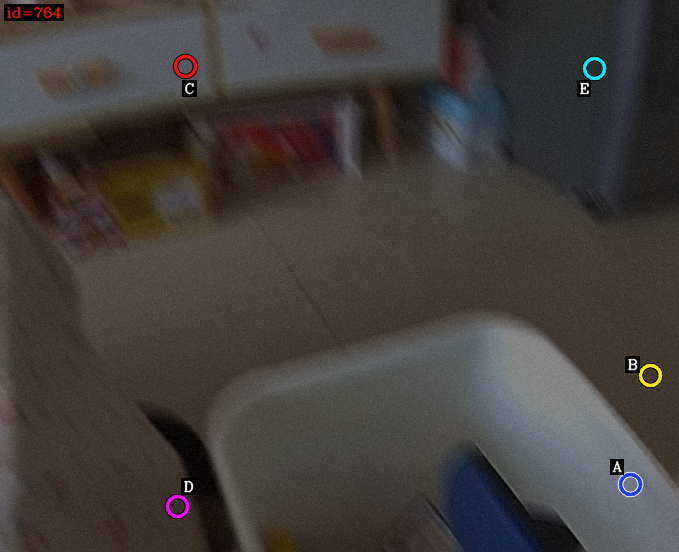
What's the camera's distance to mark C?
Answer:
89 cm.
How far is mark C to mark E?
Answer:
76 cm.
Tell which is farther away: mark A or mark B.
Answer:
Mark B.
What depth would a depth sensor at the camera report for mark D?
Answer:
32 cm.
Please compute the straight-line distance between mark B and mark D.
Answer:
67 cm.
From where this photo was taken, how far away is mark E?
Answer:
95 cm.
